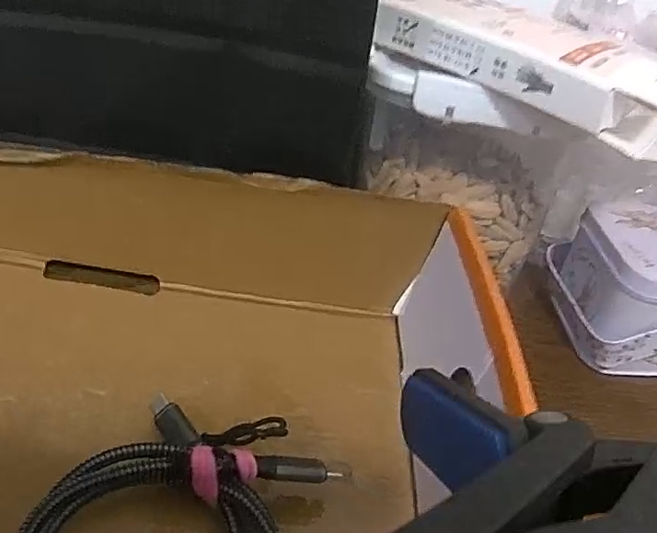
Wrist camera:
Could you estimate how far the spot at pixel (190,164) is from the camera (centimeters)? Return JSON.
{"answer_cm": 31.0}
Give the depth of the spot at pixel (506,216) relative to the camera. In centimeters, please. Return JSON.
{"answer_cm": 34.2}
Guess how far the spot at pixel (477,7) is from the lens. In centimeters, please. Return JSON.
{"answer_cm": 32.6}
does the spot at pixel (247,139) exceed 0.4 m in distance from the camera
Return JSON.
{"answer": false}
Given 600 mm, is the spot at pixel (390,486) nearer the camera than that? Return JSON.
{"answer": true}
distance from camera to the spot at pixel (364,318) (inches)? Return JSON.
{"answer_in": 13.6}
